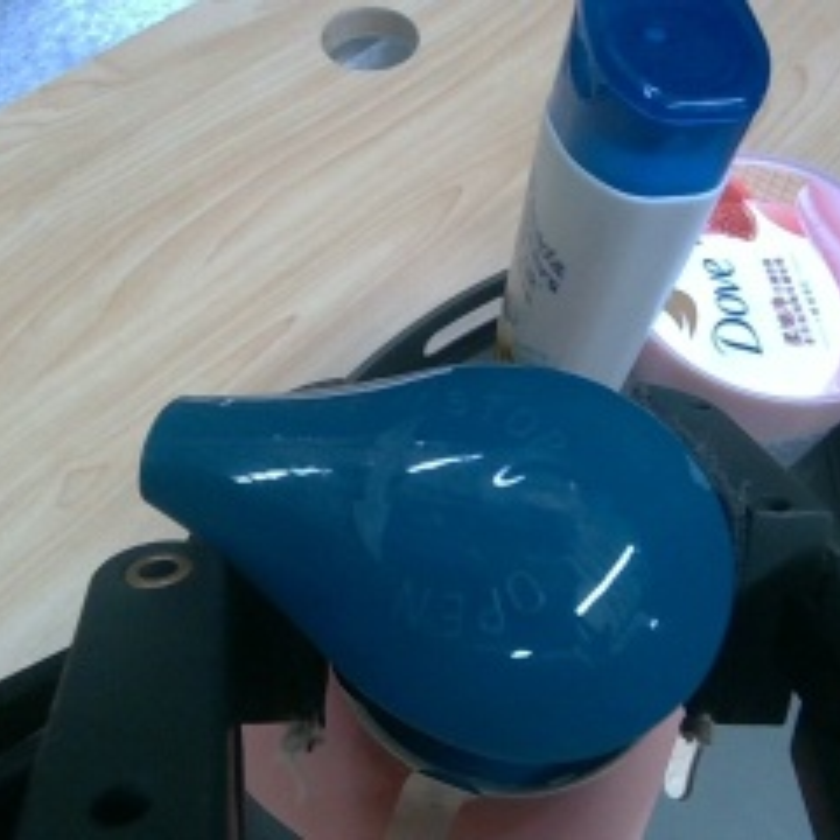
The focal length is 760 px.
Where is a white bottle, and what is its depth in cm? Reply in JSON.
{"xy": [666, 64], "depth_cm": 13.1}
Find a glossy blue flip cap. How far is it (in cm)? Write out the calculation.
Position in the image: (463, 512)
Endpoints: (327, 652), (594, 385)
Apparent size = √((594 − 327)² + (652 − 385)²) = 378 px
Actual size ≈ 3.8 cm
Distance from the camera = focal length × actual size / apparent size = 760 × 3.8 / 378 = 7.6 cm
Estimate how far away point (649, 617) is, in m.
0.069
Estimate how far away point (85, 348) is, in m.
0.300
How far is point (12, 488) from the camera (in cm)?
27.3
